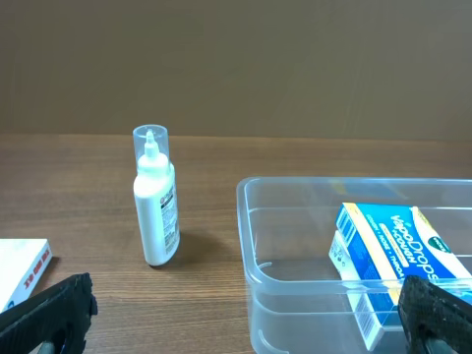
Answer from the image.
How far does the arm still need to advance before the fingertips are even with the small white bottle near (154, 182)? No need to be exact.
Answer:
That'd be 7 inches.
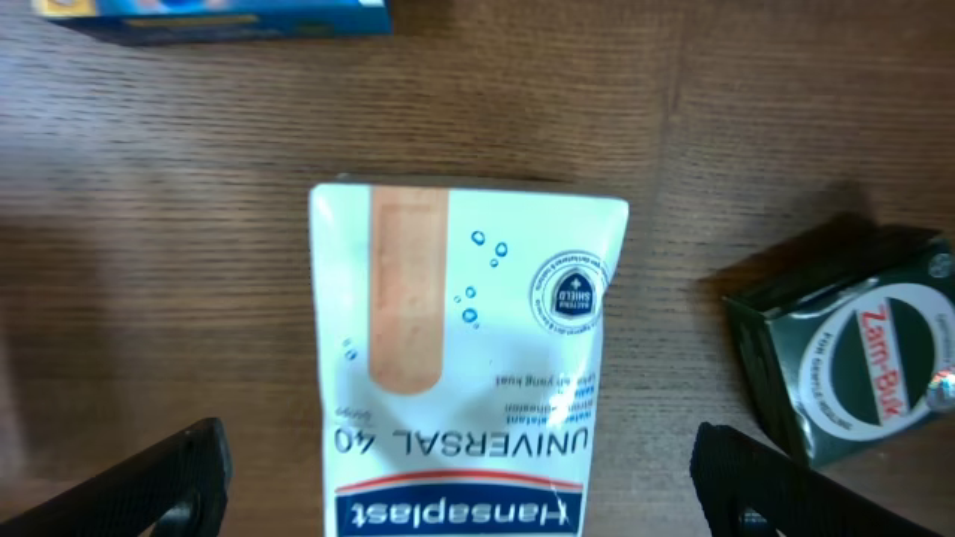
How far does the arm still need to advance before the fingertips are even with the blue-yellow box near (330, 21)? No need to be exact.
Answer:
That'd be 3 inches.
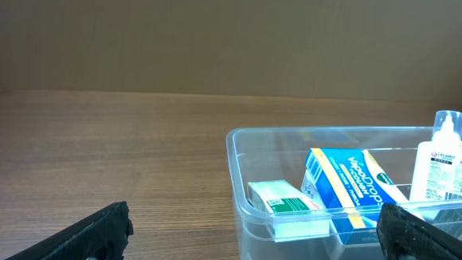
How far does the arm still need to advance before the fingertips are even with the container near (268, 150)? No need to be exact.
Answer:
That'd be 8 inches.
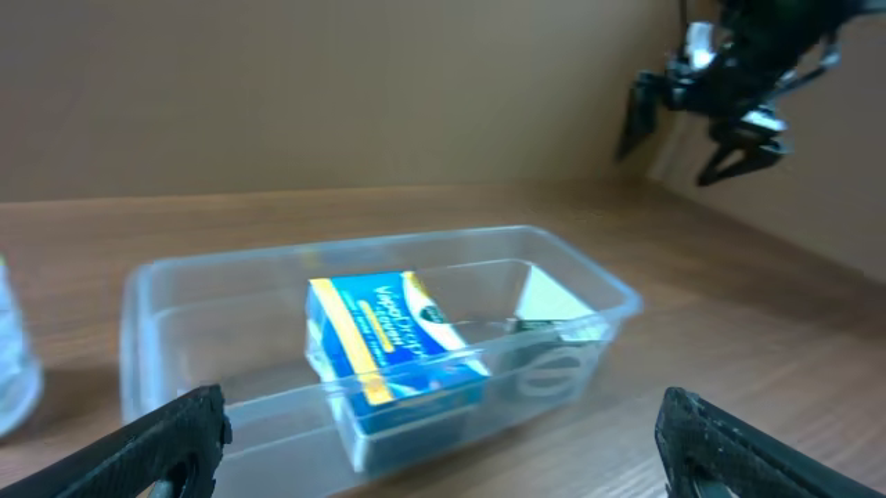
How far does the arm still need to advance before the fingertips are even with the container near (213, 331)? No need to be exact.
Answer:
That'd be 7 inches.
